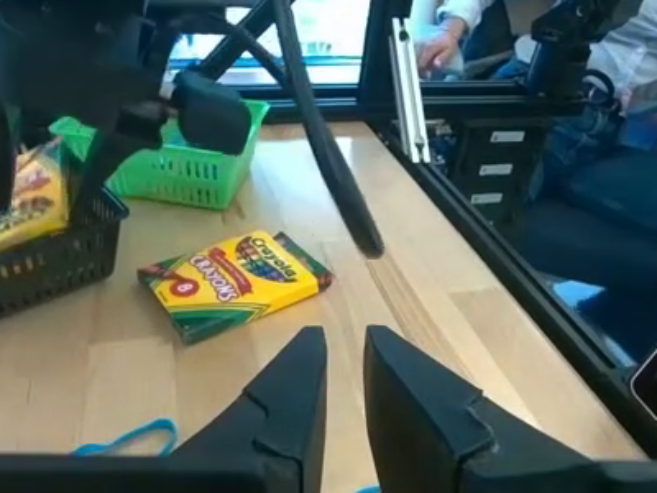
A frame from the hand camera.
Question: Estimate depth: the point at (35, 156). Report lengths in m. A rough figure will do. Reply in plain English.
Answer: 0.36m.

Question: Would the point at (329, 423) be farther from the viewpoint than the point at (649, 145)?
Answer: No.

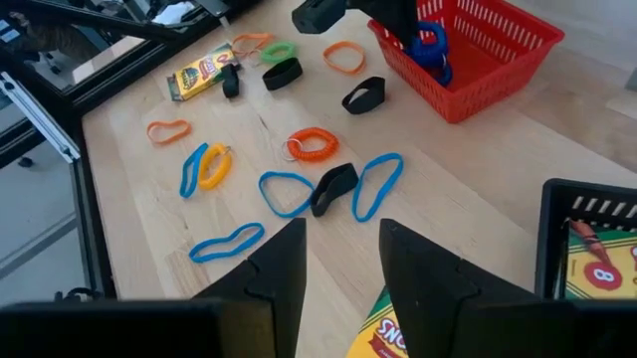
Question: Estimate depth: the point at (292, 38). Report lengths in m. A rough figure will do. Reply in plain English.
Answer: 0.49m.

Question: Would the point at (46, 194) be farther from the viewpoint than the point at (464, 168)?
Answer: Yes.

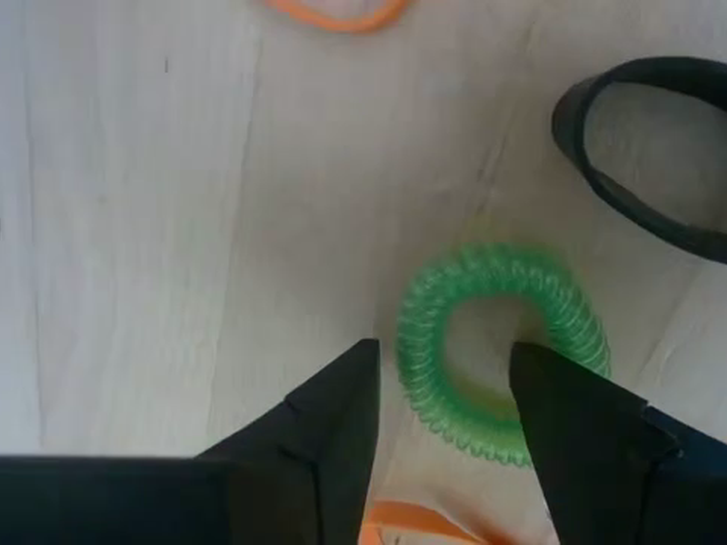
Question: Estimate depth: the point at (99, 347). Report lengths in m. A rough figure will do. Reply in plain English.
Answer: 0.12m.

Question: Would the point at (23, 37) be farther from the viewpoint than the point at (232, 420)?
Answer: No.

